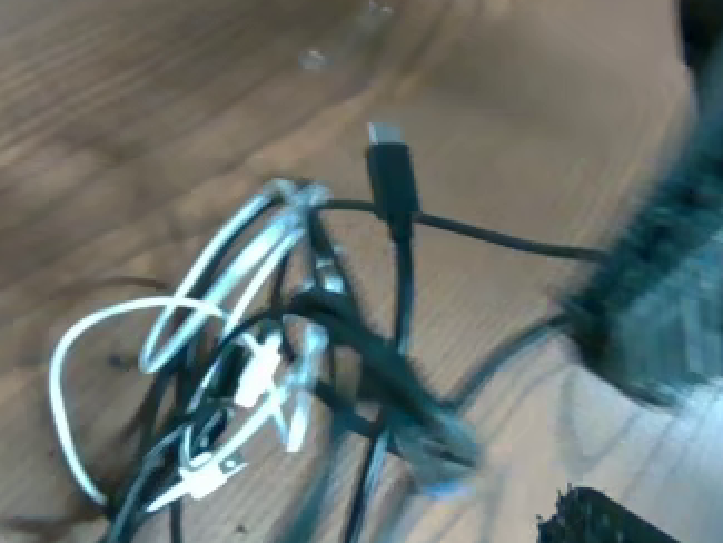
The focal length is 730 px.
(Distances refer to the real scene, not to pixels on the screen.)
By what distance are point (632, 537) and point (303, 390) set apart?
24.9 centimetres

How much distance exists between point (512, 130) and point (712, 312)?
361 millimetres

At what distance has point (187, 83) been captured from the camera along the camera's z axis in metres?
0.346

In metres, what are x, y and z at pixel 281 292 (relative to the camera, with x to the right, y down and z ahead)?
(-0.037, 0.010, 0.329)

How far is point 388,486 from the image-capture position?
335 millimetres

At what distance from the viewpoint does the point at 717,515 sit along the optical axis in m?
0.451

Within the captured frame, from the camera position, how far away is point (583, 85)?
522 mm

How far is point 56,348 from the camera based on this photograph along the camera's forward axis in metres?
0.272

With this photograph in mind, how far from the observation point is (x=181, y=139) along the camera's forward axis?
333mm

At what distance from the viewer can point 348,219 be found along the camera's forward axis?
372 millimetres

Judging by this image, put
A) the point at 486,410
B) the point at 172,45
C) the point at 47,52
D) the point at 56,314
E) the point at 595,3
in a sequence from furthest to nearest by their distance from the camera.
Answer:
the point at 595,3
the point at 486,410
the point at 172,45
the point at 47,52
the point at 56,314

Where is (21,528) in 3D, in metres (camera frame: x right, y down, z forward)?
(-0.122, 0.093, 0.245)

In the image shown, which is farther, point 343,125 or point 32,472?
point 343,125

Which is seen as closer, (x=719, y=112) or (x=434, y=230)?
(x=719, y=112)

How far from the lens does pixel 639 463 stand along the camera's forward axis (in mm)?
429

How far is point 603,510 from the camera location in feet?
0.293

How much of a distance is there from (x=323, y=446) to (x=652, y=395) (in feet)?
0.721

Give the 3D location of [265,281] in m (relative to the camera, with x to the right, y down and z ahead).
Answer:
(-0.044, 0.005, 0.326)

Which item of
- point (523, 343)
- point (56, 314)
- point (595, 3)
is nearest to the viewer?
point (56, 314)

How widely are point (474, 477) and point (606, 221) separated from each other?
0.206 m

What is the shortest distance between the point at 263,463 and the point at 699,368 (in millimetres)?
217

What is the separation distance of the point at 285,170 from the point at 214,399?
12.6 cm
